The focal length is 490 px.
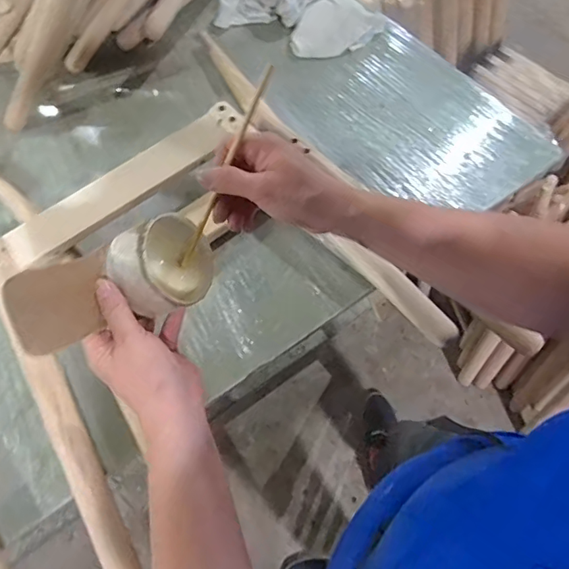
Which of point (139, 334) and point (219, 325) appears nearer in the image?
point (139, 334)

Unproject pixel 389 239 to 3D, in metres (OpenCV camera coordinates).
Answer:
(0.080, -0.037, 0.387)

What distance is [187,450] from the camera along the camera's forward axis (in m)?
0.349

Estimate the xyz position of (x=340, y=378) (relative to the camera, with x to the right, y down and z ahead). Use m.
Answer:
(0.148, 0.247, 1.409)

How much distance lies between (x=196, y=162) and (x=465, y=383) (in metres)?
1.042

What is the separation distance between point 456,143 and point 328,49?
10.45 inches

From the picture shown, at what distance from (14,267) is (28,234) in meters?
0.044

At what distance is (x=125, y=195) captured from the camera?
0.617 m

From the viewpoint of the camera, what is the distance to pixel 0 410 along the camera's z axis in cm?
57.7

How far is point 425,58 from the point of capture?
783 mm

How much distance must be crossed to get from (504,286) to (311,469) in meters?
1.026

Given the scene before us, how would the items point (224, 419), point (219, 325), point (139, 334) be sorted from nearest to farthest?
point (139, 334) → point (219, 325) → point (224, 419)

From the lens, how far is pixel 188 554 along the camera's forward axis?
1.098 ft

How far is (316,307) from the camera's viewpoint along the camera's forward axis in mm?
625

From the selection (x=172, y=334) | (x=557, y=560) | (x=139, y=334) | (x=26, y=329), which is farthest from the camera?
(x=172, y=334)

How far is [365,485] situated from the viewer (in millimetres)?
1291

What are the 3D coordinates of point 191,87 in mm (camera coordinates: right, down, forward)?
(-155, -331, 764)

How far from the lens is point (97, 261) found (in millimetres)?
387

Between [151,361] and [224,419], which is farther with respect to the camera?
[224,419]

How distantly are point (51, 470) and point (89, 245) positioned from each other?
10.37 inches

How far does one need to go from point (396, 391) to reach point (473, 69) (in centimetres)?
89.5

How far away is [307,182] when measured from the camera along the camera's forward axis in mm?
366

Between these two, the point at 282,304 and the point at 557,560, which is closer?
the point at 557,560
